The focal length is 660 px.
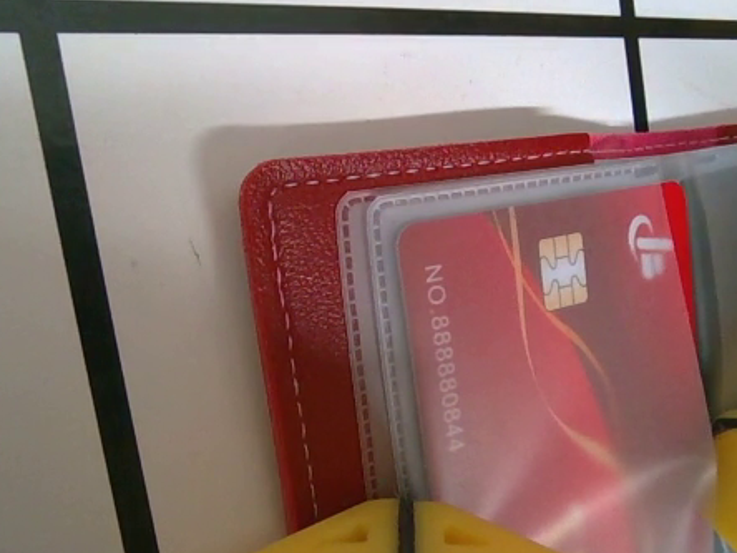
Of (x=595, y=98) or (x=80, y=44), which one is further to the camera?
(x=595, y=98)

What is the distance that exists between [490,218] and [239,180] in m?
0.034

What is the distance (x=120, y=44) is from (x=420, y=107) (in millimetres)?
43

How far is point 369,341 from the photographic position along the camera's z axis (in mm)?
88

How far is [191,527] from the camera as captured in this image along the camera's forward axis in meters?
0.085

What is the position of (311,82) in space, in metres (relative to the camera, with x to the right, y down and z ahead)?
(-0.008, -0.027, 0.093)

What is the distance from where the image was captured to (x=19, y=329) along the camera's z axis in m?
0.077

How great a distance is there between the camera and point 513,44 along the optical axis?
4.32 inches

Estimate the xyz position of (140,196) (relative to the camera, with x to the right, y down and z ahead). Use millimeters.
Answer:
(-28, -10, 83)

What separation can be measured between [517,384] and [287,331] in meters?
0.033

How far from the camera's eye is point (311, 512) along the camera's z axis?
0.087 m

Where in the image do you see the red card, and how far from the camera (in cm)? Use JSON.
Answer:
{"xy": [550, 376], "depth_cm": 9.4}

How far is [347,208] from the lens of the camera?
8.7 cm

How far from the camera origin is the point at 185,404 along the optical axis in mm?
85

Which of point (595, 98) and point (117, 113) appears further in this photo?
point (595, 98)

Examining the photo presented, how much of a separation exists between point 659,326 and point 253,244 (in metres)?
0.066

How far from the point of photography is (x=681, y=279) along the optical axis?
11.0cm
